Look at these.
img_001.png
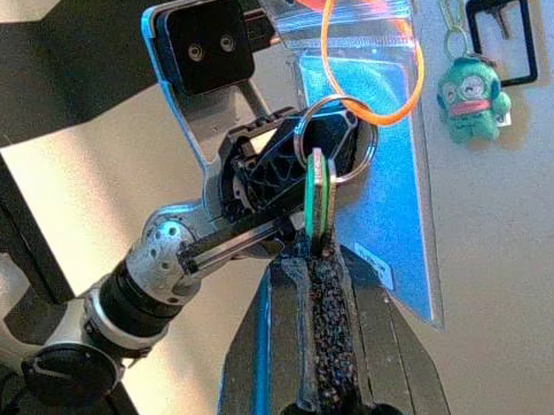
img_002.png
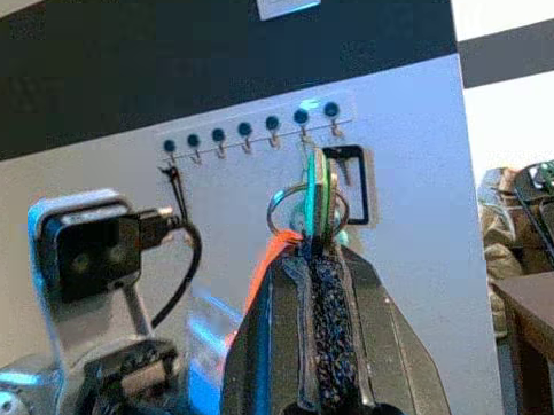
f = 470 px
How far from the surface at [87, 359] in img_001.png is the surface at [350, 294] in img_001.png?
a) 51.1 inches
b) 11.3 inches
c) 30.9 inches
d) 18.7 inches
b) 11.3 inches

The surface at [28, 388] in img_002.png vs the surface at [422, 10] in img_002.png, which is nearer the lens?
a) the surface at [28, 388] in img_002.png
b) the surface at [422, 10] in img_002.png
a) the surface at [28, 388] in img_002.png

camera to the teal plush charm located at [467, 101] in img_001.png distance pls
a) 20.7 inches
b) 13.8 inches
a) 20.7 inches

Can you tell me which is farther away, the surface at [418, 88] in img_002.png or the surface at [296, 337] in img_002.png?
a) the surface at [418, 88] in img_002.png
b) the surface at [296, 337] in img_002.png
a) the surface at [418, 88] in img_002.png

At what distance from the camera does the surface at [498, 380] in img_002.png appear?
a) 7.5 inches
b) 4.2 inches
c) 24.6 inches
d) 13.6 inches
c) 24.6 inches

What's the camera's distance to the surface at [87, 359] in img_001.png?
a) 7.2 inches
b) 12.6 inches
b) 12.6 inches

